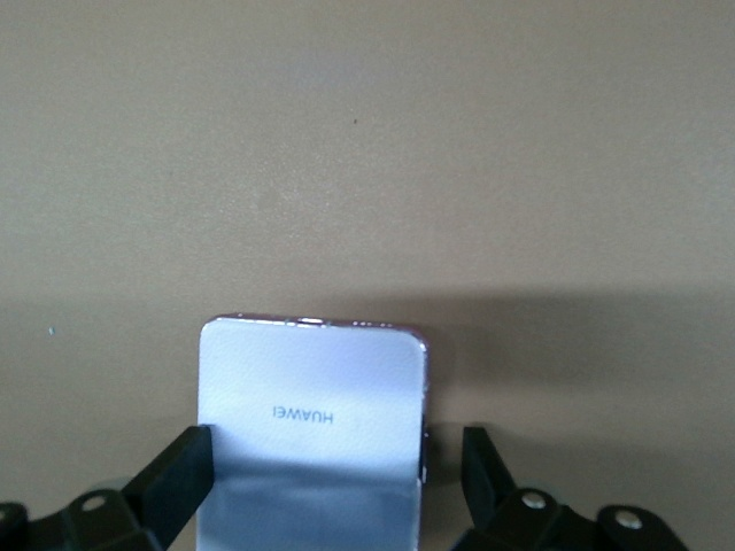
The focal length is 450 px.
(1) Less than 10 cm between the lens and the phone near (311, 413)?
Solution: no
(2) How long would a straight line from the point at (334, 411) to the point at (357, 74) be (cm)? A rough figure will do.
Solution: 11 cm
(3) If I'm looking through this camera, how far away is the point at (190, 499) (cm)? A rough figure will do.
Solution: 13 cm
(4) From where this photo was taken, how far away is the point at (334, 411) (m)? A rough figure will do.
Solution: 0.14 m
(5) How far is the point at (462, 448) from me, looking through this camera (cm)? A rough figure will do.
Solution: 15 cm
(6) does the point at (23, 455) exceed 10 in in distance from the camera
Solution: no
